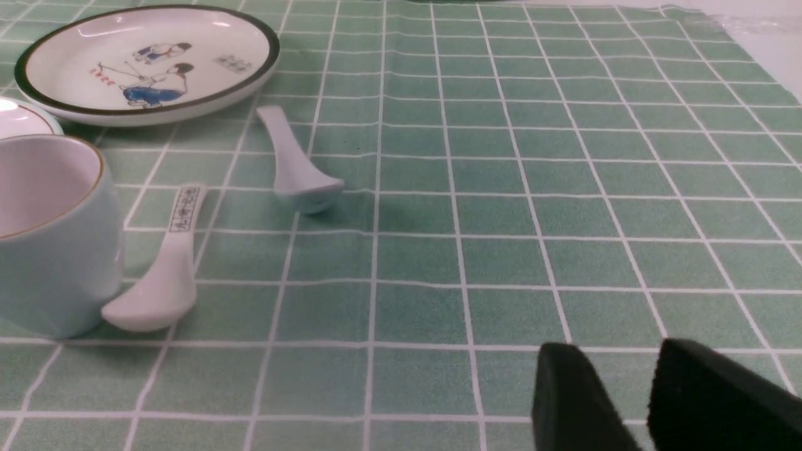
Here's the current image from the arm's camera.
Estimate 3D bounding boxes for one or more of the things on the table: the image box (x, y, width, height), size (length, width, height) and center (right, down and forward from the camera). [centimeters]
1. white ceramic spoon: [102, 184, 105, 148], [11.2, 3.5, 2.3], [-11.4, 1.4, 30.0] cm

